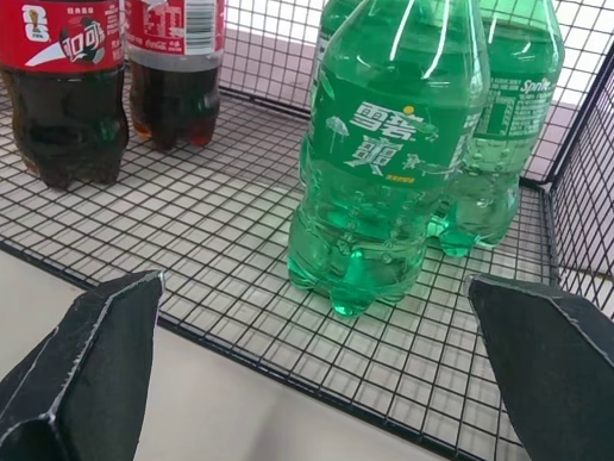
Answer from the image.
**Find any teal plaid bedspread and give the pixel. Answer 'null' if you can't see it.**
null

**Find a green bottle. Give the pixel, then the depth in centimetres. Answer 'null' if you can't see it.**
506,92, 22.9 cm

**Report the depth value at the spot at 1,153. [centimetres] Tell me briefly.**
About 29.3 cm from the camera.

**Say which is nearer to the lens: the spot at 126,261 or the spot at 386,399. Tell me briefly.**
The spot at 386,399 is the nearer one.

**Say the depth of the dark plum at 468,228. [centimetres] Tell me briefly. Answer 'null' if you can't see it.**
null

